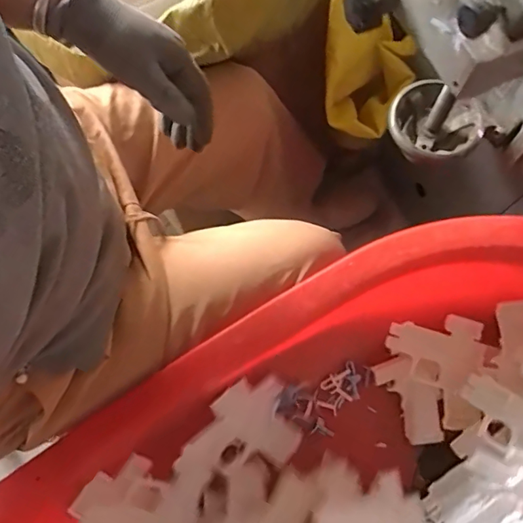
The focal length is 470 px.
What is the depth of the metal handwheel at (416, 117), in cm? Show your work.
Opposite edges: (387, 120), (482, 120)
True size ≈ 11.9 cm
Size in pixels = 482 − 387 = 95 px
Distance from the camera = focal length × true size ÷ size in pixels = 470 × 11.9 ÷ 95 = 58.9 cm
